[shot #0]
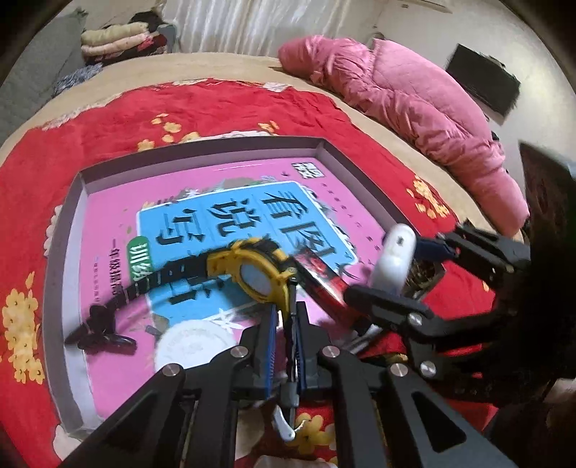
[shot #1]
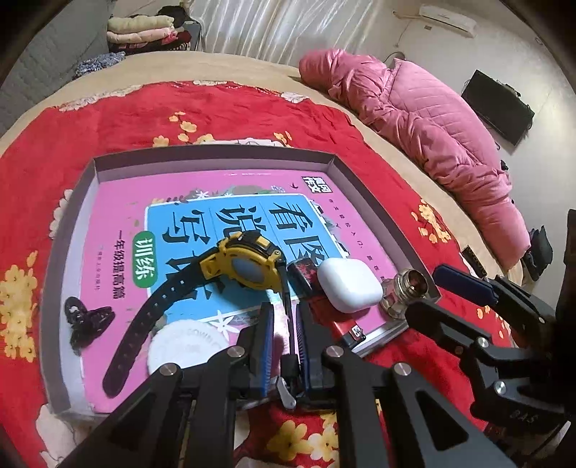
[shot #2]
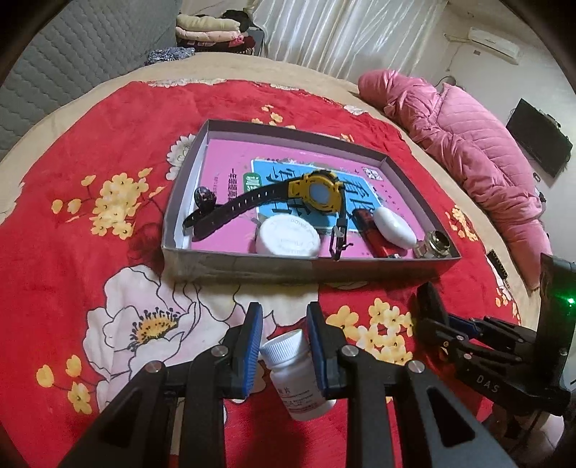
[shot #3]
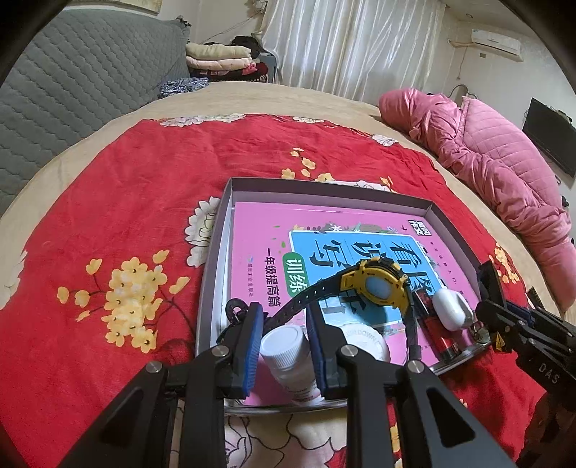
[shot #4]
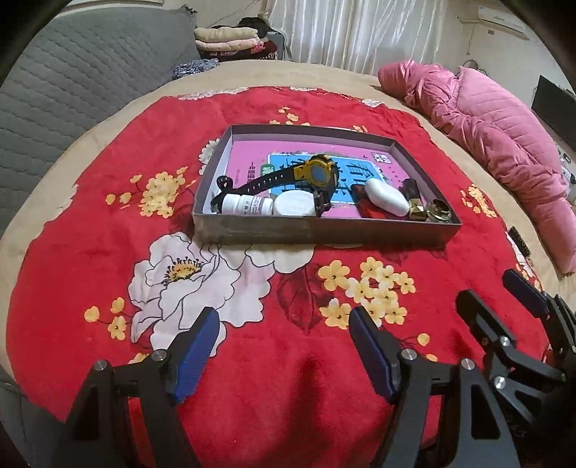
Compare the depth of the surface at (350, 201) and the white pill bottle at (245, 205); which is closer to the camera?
white pill bottle at (245, 205)
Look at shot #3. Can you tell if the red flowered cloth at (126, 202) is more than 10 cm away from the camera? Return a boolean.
True
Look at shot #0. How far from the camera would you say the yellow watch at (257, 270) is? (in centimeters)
12.4
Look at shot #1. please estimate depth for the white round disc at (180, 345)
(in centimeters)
10.0
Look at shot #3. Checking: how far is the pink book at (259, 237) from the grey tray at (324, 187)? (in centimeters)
10.8
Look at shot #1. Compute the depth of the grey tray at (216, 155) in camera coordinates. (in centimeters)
21.7
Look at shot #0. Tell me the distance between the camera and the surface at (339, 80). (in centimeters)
60.9
